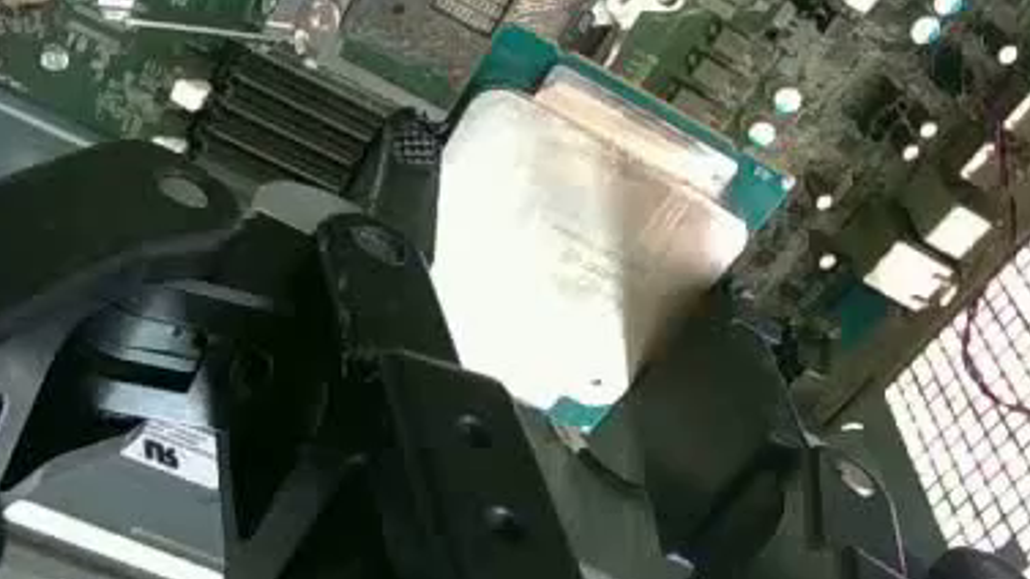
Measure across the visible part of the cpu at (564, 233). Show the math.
True size ≈ 3.9 cm
Endpoints: (441, 161), (683, 304)
Apparent size = √((683 - 441)² + (304 - 161)²) = 281 px
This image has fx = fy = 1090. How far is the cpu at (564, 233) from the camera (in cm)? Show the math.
Distance from the camera = focal length × true size / apparent size = 1090 × 3.9 / 281 = 15.1 cm
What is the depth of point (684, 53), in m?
0.31
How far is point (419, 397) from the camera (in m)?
0.09
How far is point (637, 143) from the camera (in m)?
0.14
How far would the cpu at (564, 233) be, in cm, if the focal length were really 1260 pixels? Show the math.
Distance from the camera = focal length × true size / apparent size = 1260 × 3.9 / 281 = 17.5 cm
